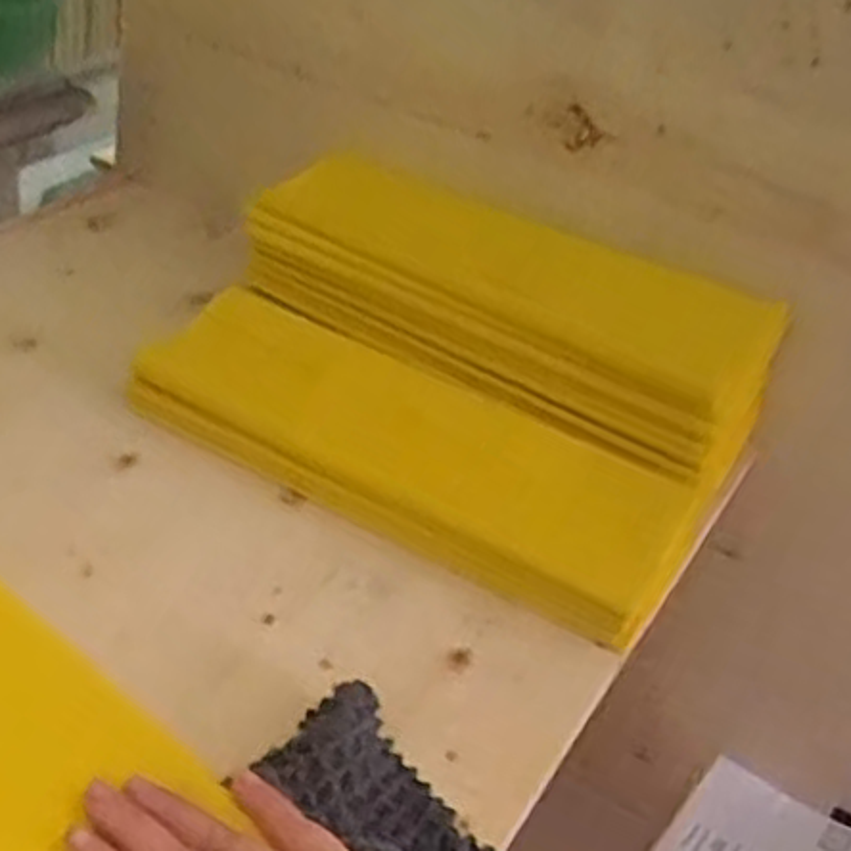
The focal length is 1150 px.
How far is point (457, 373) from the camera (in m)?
0.711
